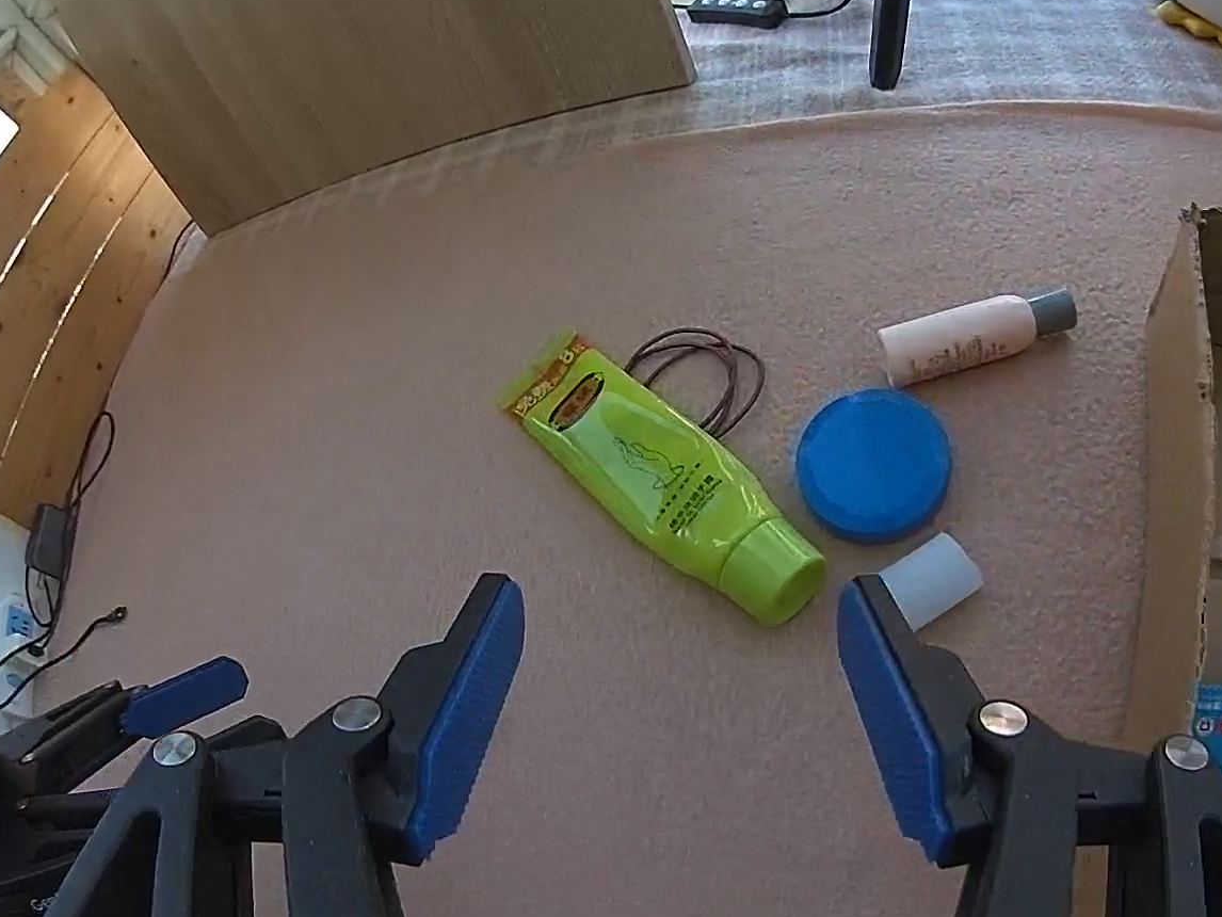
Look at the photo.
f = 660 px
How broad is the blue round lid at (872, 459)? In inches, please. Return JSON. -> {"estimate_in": 1.9}
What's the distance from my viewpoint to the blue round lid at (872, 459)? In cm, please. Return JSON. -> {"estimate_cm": 19.9}
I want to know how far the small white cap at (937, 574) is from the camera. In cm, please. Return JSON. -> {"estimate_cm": 17.6}
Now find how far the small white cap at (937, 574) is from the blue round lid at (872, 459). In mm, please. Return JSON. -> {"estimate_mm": 42}
